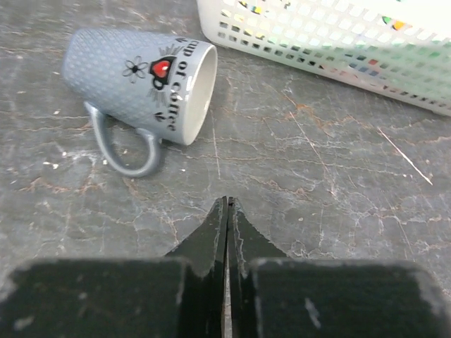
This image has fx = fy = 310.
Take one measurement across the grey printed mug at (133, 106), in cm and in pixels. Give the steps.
Real span ≈ 9.4 cm
Edge pixels: (124, 174), (144, 31)
Span in pixels = sqrt((144 - 124)^2 + (174 - 31)^2) = 144 px
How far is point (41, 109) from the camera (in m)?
0.22
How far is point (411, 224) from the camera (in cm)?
24.9
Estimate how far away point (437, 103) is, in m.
0.29
